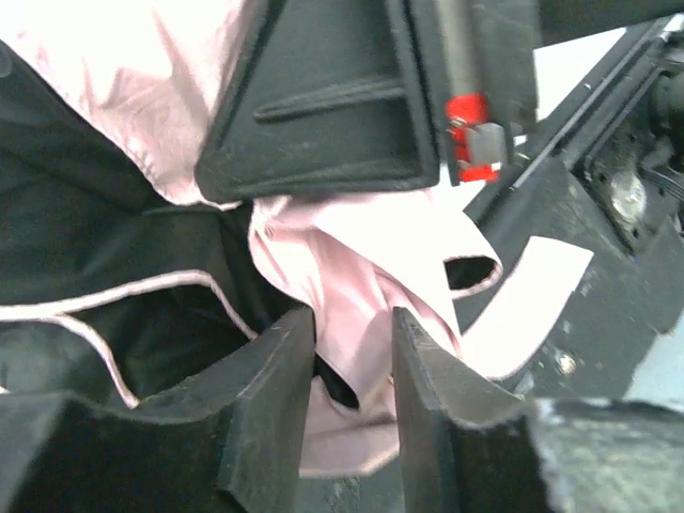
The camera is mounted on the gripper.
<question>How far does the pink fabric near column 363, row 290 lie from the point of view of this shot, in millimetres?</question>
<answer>About 139 mm</answer>
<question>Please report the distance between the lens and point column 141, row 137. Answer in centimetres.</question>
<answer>About 13 cm</answer>
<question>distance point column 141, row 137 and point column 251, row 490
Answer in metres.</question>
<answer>About 0.10 m</answer>
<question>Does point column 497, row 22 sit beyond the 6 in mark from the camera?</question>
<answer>No</answer>
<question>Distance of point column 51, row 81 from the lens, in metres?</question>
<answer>About 0.11 m</answer>
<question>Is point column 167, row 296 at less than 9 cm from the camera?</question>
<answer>No</answer>
